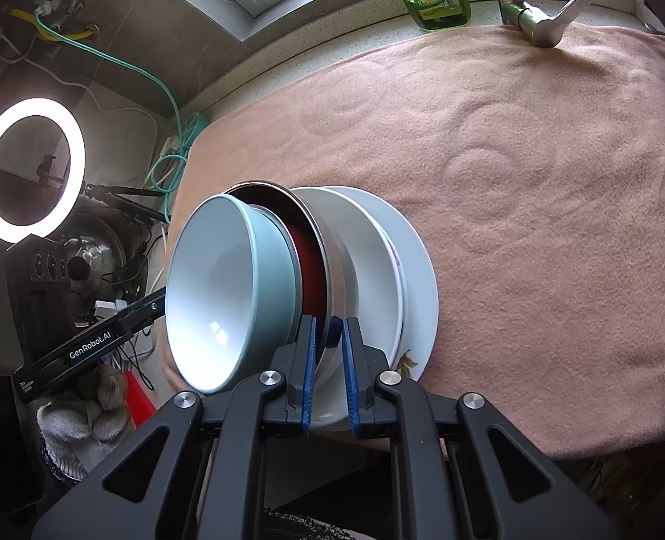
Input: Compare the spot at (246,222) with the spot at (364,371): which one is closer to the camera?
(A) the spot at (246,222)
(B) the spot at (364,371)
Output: B
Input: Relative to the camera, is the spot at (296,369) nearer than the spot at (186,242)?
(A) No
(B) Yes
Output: B
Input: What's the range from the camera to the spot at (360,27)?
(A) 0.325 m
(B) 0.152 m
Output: A
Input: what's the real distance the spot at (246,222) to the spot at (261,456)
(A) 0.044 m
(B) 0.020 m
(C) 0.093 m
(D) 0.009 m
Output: C
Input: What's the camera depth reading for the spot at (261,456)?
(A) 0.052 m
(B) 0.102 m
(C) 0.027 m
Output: A
